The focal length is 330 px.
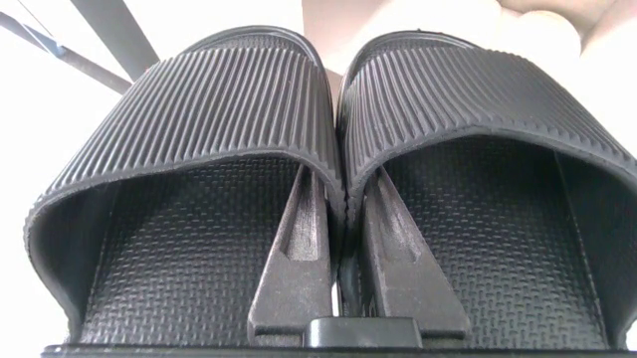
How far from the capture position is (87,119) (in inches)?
37.22

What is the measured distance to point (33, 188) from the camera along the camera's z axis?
0.849 m
